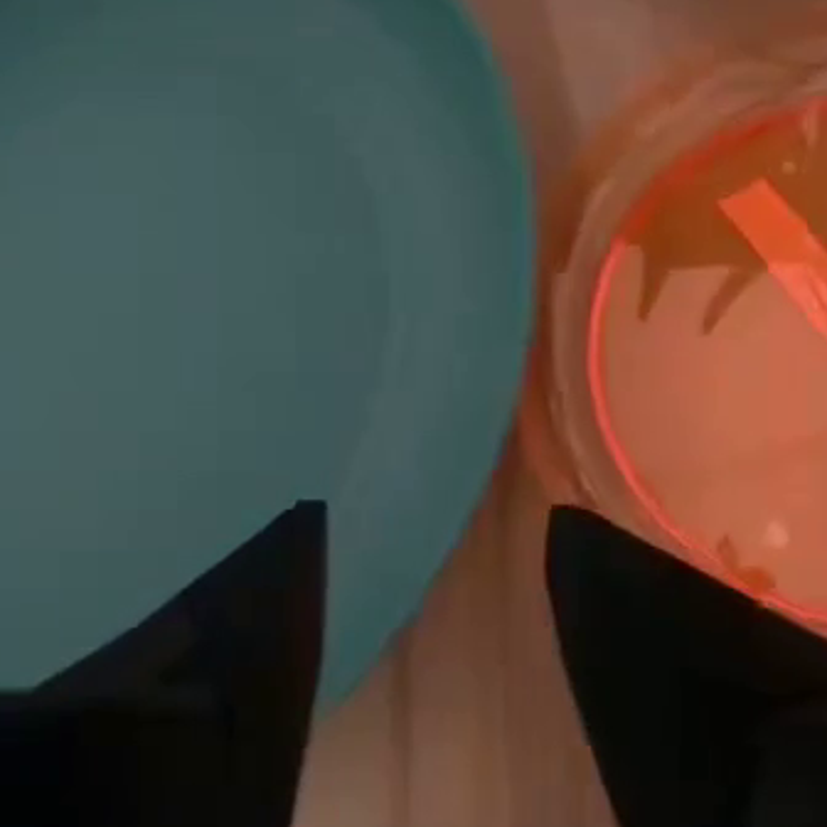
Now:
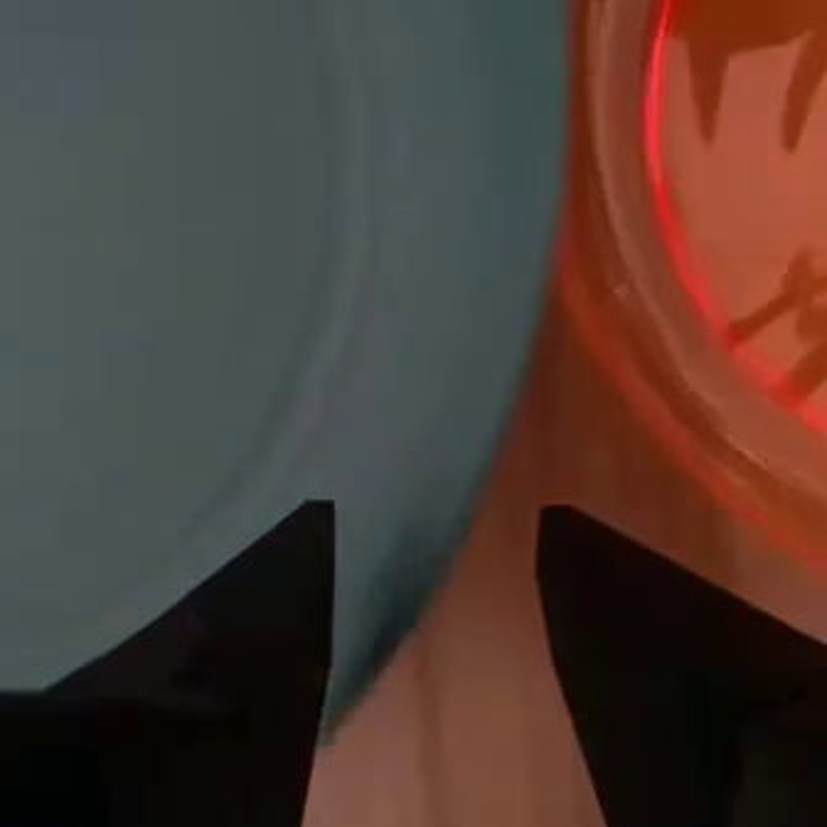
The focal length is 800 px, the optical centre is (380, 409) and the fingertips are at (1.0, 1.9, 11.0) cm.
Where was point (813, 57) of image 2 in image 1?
[727, 279]
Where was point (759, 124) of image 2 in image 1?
[685, 316]
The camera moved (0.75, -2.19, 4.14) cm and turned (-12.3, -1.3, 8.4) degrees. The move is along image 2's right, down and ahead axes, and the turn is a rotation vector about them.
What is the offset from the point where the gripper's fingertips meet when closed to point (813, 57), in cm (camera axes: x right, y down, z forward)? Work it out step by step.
Same point in image 1: (727, 279)
Lens distortion: small
With the camera's turn undone = (727, 279) rotated by (12.3, 1.3, -8.4) degrees = (736, 35)
Parallax in x = 736 − 813 = -77 px
Pixels from centre = 736 − 380 = 356 px
Depth = (focal length × move right − pixels from centre × move ahead) / parallax = (800 × 0.75 − 356 × 4.14) / (-77) = (600 − 1473.84) / (-77) = -873.84 / (-77) = 11.3 cm
Right of the camera = (x − centre x) × depth / focal length = (813 − 380) × 11.3 / 800 = 6.1 cm
Down from the camera = (y − centre y) × depth / focal length = (57 − 409) × 11.3 / 800 = -5.0 cm
Offset = (right, down, depth) − fingertips = (6.1, -5.0, 11.3) − (1.0, 1.9, 11.0) = (5.1, -6.9, 0.3) cm
Would the fingertips close on that exact spot? no
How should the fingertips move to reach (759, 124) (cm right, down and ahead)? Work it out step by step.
Same point in image 1: (685, 316)
Lens distortion: small
With the camera's turn undone = (685, 316) rotated by (12.3, 1.3, -8.4) degrees = (693, 84)
Parallax in x = 693 − 759 = -66 px
Pixels from centre = 693 − 380 = 313 px
Depth = (focal length × move right − pixels from centre × move ahead) / parallax = (800 × 0.75 − 313 × 4.14) / (-66) = (600 − 1295.82) / (-66) = -695.82 / (-66) = 10.5 cm
Right of the camera = (x − centre x) × depth / focal length = (759 − 380) × 10.5 / 800 = 5.0 cm
Down from the camera = (y − centre y) × depth / focal length = (124 − 409) × 10.5 / 800 = -3.7 cm
Offset = (right, down, depth) − fingertips = (5.0, -3.7, 10.5) − (1.0, 1.9, 11.0) = (4.0, -5.6, -0.5) cm
Would the fingertips close on that exact spot? no
